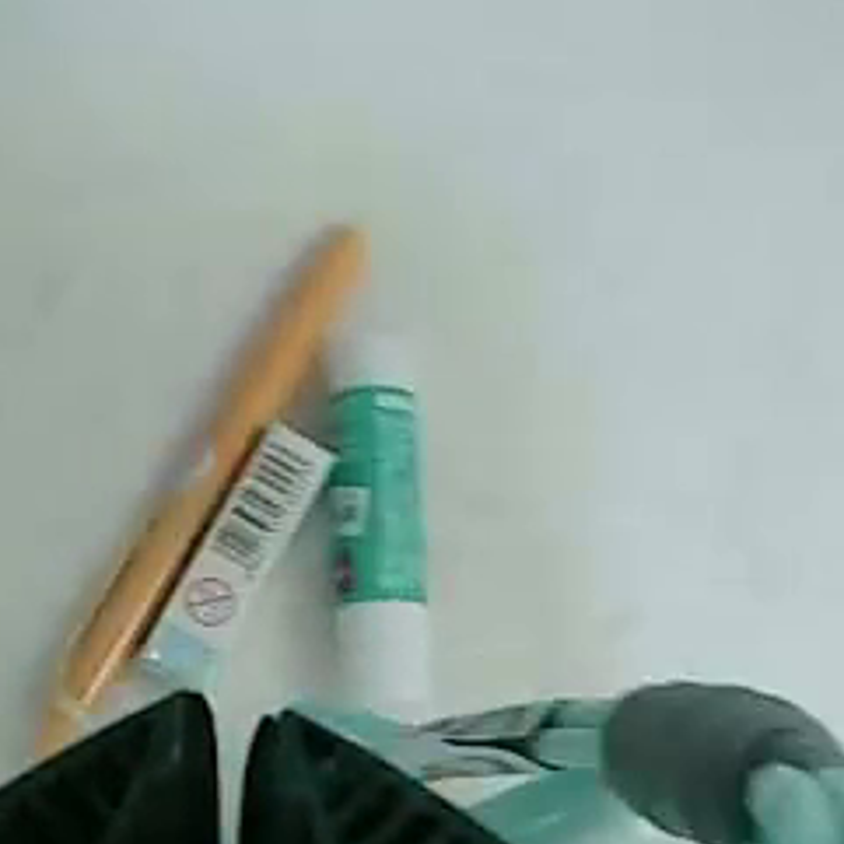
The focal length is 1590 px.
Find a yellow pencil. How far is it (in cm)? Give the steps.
Location: (285, 348)
Edges: (40, 744), (357, 232)
Span in pixels = sqrt((357 - 40)^2 + (744 - 232)^2) = 602 px
True span: about 13.7 cm
Distance = focal length * true span / span in pixels = 1590 * 13.7 / 602 = 36.2 cm
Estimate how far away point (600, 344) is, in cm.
37.8
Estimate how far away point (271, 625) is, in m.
0.340
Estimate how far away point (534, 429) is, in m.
0.370
